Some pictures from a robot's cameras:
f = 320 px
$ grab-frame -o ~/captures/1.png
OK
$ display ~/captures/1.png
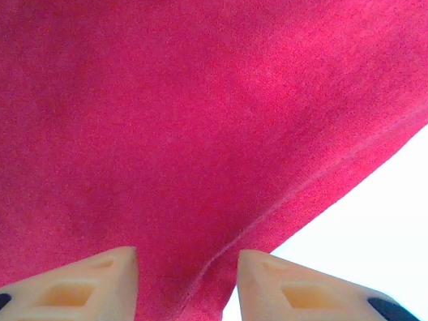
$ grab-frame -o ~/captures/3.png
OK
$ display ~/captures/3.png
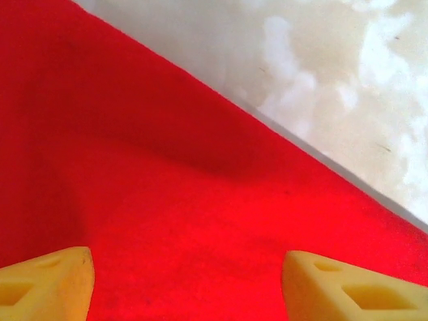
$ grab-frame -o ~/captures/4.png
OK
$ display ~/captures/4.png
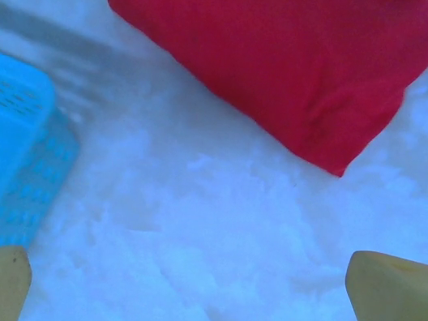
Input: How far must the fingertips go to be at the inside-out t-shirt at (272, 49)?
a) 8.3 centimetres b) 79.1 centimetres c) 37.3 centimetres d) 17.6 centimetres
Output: d
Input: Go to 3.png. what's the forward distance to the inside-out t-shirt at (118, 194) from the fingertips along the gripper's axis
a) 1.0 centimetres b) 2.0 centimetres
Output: b
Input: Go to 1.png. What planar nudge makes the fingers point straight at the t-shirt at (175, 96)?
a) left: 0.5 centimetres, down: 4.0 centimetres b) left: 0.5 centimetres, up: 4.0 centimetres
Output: b
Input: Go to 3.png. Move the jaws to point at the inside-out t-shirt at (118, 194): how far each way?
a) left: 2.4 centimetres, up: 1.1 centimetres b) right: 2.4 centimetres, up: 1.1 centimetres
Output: a
